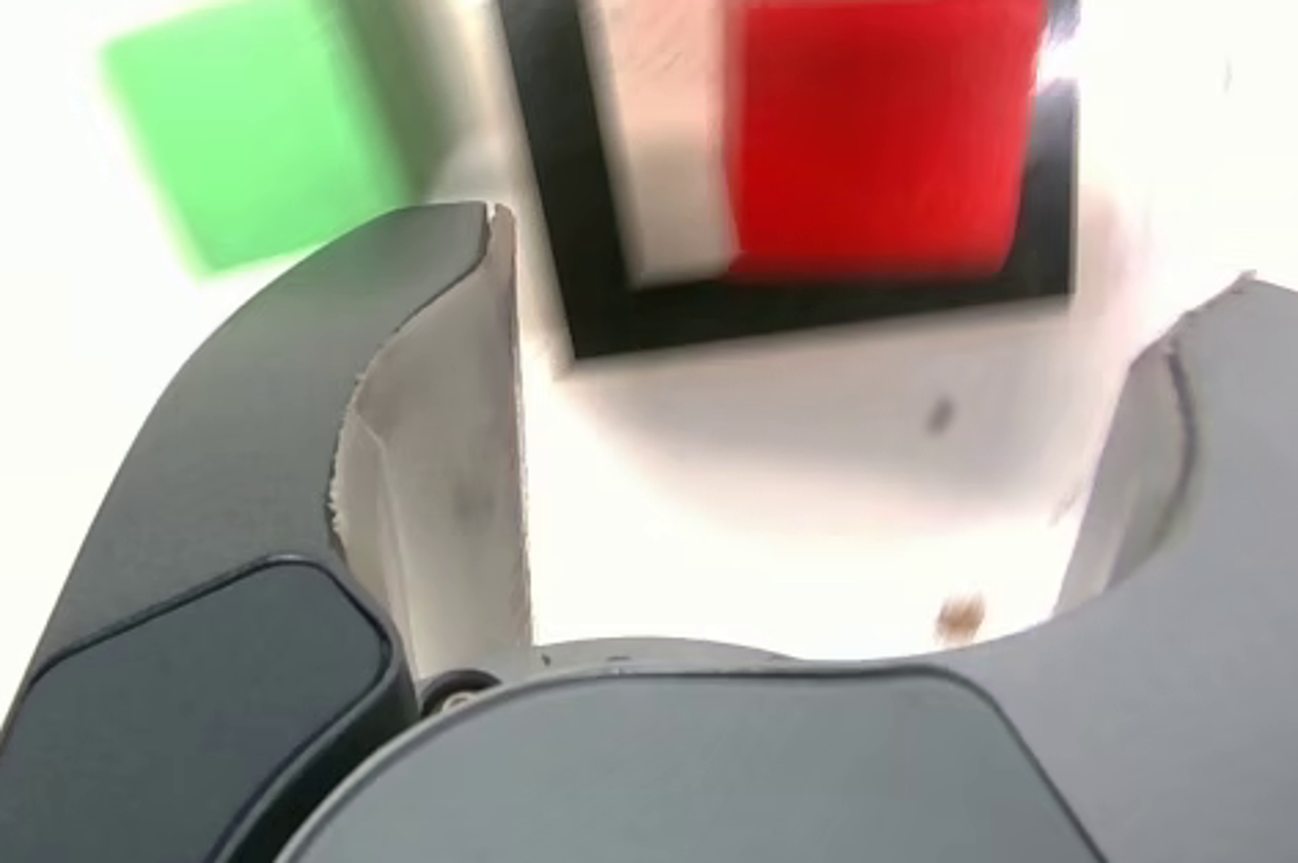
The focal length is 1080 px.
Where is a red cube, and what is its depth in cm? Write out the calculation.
Location: (878, 67)
Endpoints: (728, 114), (1030, 109)
Size in pixels = √((1030 − 728)² + (114 − 109)²) = 302 px
Physical size ≈ 4.2 cm
Depth = focal length × physical size ÷ size in pixels = 1080 × 4.2 ÷ 302 = 15.0 cm
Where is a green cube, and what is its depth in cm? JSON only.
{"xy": [284, 111], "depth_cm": 16.1}
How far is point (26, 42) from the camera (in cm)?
20.3
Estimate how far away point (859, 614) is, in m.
0.24
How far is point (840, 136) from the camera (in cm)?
15.3
